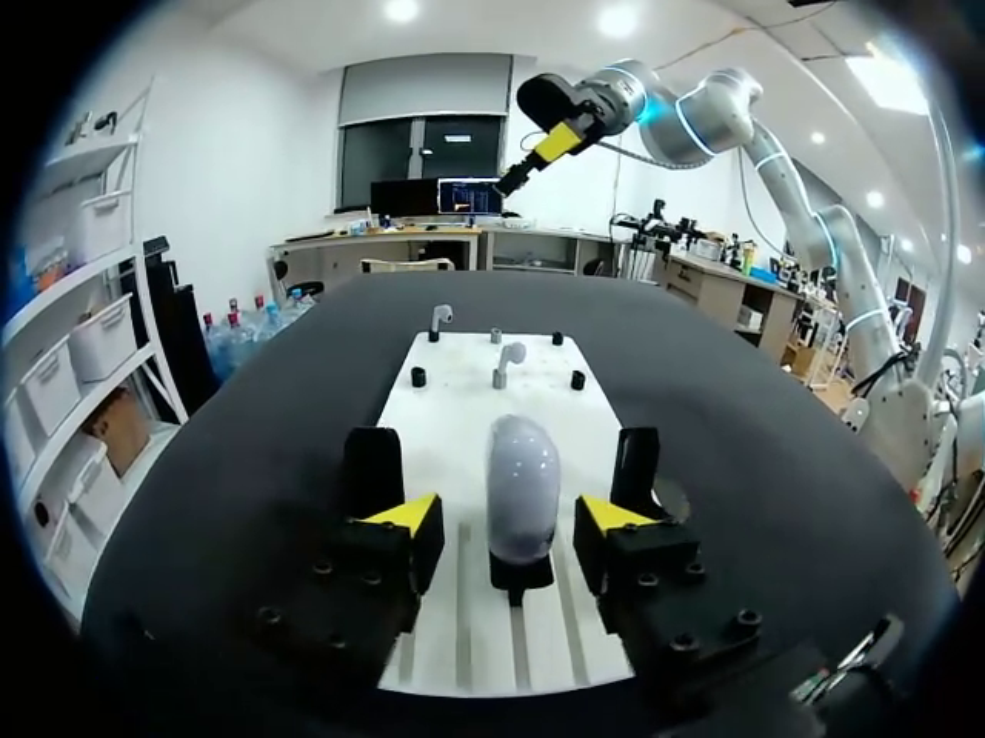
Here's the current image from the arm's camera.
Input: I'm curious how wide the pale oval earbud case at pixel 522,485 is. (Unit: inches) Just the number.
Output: 0.9
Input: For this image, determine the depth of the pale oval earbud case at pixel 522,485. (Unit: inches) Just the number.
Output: 3.6
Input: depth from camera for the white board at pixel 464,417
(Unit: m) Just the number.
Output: 0.207
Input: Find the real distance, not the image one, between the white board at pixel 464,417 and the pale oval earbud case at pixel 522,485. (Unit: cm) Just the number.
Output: 12.0
